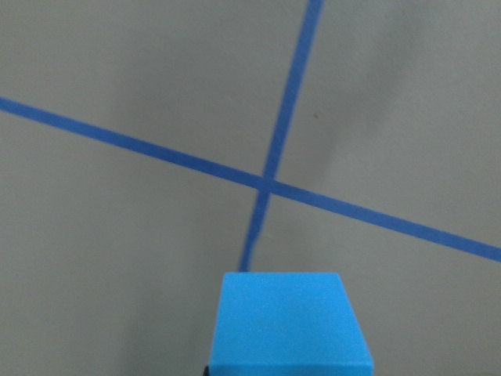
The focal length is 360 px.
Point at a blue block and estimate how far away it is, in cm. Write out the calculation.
Position in the image: (286, 324)
Edge pixels: (216, 324), (358, 324)
Size in the image = 358 − 216 = 142 px
Real size ≈ 4.6 cm
Distance from the camera = focal length × real size / size in the image = 360 × 4.6 / 142 = 11.7 cm
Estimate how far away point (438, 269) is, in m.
0.281
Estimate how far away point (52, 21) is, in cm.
27.1
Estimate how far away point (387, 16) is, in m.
0.246
